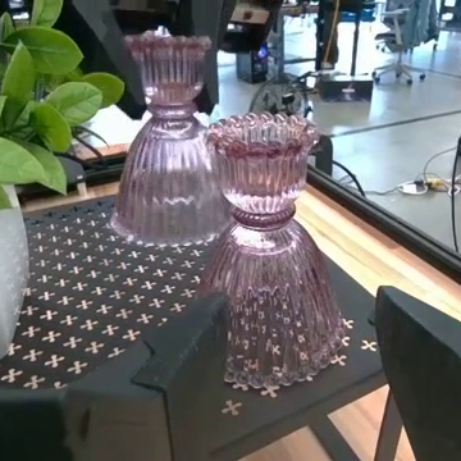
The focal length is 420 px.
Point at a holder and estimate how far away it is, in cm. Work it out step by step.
Pixel: (168, 141)
Opposite edges: (168, 243), (185, 36)
Apparent size = √((185 − 168)² + (243 − 36)²) = 208 px
True size ≈ 9.3 cm
Depth = focal length × true size / apparent size = 420 × 9.3 / 208 = 18.8 cm
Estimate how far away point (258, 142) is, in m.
0.126
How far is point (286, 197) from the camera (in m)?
0.137
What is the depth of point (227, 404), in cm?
15.5
